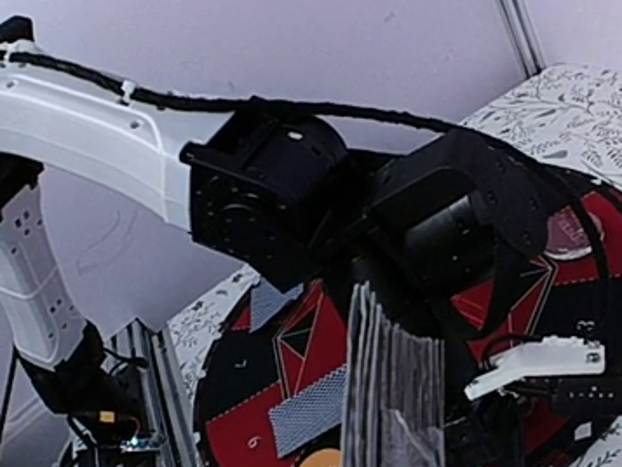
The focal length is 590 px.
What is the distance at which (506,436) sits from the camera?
0.284 meters

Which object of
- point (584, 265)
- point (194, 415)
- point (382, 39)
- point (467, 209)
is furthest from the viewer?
point (382, 39)

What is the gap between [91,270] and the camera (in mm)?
802

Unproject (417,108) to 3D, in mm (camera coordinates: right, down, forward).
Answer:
(157, -190, 881)

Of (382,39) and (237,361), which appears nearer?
(237,361)

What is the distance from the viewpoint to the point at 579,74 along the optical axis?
79.0 centimetres

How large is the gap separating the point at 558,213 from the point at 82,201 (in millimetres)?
595

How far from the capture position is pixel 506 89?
918 mm

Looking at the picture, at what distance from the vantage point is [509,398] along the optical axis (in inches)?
12.02

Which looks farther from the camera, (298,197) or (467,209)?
(298,197)

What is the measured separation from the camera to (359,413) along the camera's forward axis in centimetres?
9.3

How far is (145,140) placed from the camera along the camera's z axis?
292 millimetres

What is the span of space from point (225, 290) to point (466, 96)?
0.474m

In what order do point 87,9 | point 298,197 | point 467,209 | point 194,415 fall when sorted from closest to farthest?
point 467,209 → point 298,197 → point 194,415 → point 87,9

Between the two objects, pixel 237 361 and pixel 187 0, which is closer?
pixel 237 361

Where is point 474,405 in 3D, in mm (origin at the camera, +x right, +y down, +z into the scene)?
(83, 88, 286)

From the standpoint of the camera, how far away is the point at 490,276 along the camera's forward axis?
26.4 cm

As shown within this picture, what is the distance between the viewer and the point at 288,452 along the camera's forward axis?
1.538 feet

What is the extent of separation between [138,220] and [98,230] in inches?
2.28

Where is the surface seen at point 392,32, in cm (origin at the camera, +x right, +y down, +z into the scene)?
(11.2, -29.4, 82.9)

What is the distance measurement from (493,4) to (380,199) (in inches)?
28.59

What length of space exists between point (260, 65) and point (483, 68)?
0.357 meters

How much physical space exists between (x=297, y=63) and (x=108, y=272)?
0.388m
